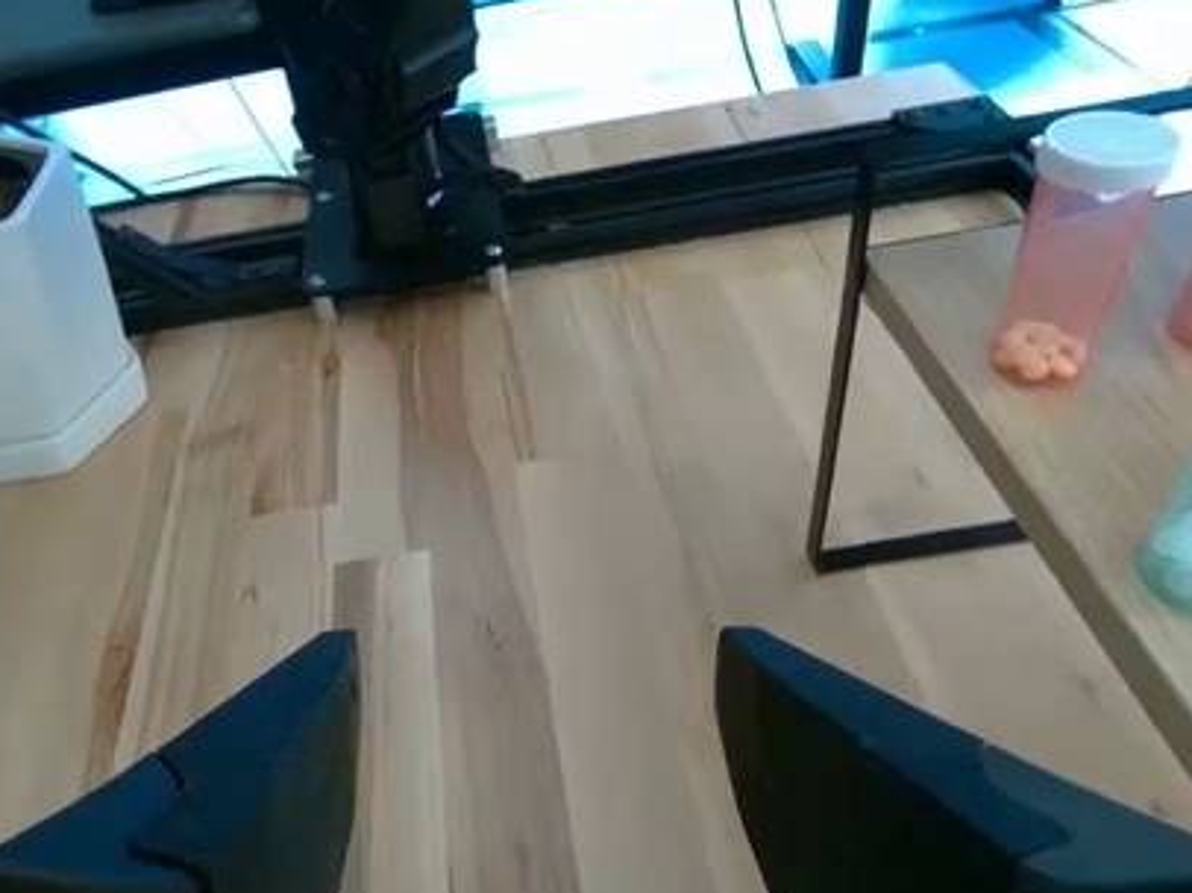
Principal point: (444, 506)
1. Estimate the camera-relative 3D coordinates of the pink bottle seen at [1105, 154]. Units: millimetres. Axes: x forward, y left, z up.
203, -139, 75
